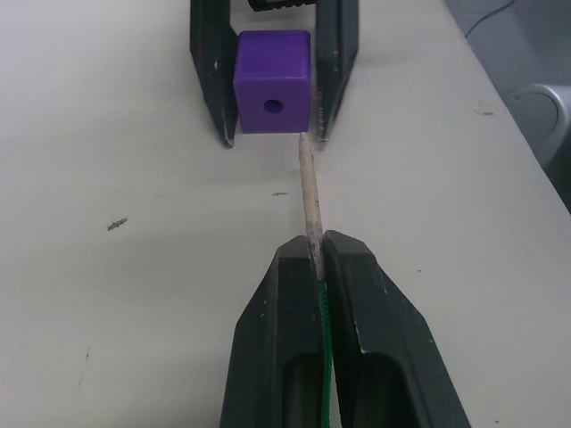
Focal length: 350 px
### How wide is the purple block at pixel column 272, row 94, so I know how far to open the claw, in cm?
2.7 centimetres.

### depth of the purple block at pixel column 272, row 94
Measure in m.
0.128 metres.

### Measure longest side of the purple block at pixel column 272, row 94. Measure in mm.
39 millimetres.

